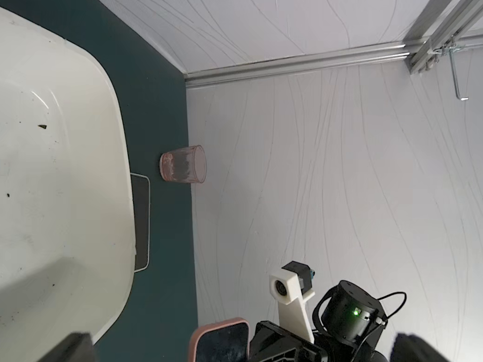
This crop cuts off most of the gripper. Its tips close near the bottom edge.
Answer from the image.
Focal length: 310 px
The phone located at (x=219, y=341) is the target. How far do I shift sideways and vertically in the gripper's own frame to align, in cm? Left 2.4 cm, then down 18.9 cm.
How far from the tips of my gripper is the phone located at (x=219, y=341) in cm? 23.9 cm.
